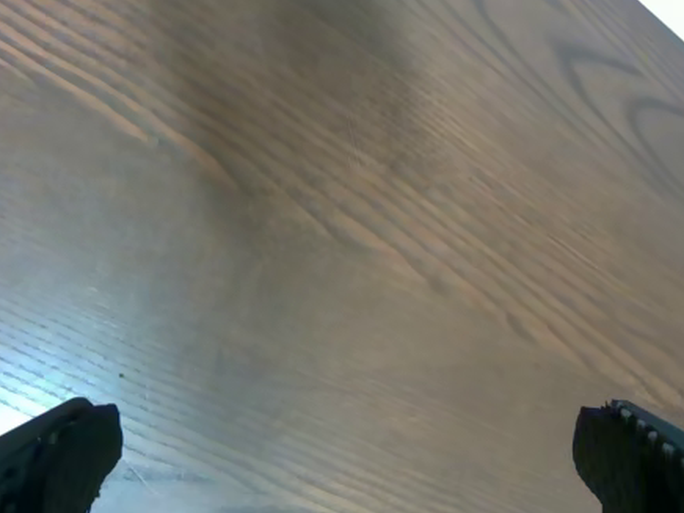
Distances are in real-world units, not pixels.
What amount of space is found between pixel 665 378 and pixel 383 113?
37.9 centimetres

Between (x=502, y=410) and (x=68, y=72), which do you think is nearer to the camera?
(x=68, y=72)

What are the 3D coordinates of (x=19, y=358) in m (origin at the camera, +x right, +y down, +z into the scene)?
(-0.190, 0.060, 0.301)

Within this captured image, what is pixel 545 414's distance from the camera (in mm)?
436

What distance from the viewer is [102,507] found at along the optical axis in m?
0.32

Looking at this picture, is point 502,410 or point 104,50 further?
point 502,410

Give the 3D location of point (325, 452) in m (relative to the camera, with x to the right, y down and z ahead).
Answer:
(-0.012, 0.140, 0.367)

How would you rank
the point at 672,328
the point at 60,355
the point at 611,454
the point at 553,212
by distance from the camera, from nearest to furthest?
the point at 611,454 → the point at 60,355 → the point at 553,212 → the point at 672,328

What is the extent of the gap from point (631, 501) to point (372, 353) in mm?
298

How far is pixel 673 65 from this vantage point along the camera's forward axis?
0.50 meters

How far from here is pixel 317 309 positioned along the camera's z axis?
36.6cm

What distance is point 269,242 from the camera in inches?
13.95

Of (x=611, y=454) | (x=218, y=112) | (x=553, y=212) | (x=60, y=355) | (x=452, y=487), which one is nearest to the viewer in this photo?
(x=611, y=454)

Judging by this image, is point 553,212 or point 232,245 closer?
point 232,245

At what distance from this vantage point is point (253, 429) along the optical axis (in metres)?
0.35

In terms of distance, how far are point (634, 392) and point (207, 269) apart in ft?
1.34

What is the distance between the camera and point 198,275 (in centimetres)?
33.8

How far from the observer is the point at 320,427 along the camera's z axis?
0.36m

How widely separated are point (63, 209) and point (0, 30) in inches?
4.35

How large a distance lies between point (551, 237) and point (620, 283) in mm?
92

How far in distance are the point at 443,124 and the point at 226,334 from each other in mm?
232

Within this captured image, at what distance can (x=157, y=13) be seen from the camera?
0.33 metres

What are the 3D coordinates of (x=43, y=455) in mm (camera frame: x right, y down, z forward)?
(-47, 31, 80)
